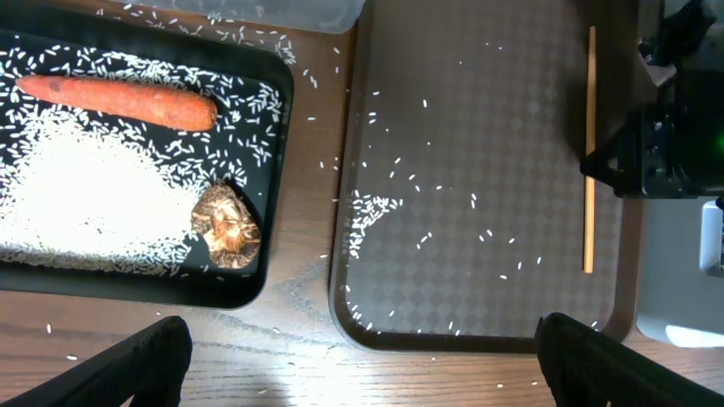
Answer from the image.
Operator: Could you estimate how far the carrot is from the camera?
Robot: 261 mm
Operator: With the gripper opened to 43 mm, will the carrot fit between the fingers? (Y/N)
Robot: Y
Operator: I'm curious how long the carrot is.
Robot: 140 mm
